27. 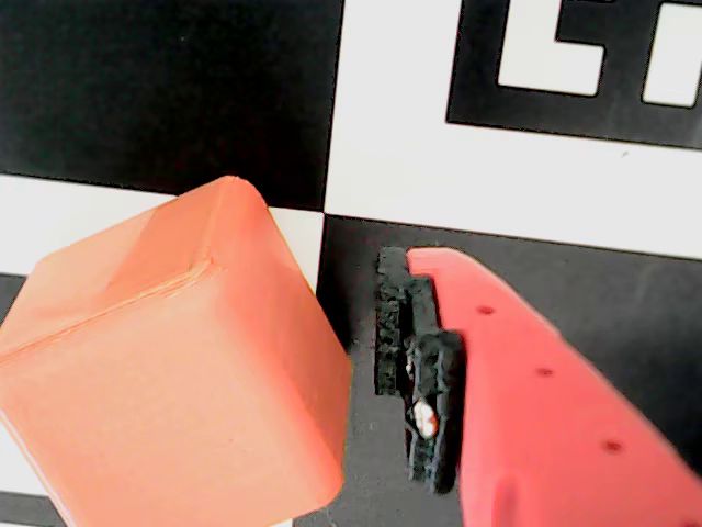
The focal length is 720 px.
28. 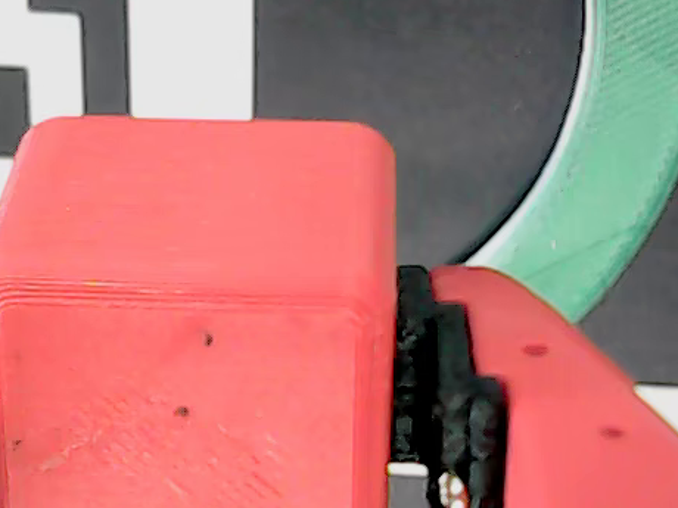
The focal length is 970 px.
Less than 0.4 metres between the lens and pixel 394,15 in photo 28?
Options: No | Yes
Yes
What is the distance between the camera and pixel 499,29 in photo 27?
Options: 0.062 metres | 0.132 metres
0.132 metres
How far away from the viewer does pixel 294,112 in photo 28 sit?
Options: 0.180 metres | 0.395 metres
0.180 metres
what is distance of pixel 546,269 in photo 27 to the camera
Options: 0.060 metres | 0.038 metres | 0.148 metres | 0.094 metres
0.148 metres
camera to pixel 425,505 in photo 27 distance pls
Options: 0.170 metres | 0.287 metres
0.170 metres
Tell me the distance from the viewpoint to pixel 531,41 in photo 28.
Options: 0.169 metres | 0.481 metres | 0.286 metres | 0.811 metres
0.169 metres
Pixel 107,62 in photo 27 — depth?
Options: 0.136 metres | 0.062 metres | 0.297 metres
0.136 metres
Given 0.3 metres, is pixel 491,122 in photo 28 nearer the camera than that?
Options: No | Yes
Yes
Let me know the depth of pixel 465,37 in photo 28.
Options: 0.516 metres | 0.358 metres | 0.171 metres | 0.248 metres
0.171 metres
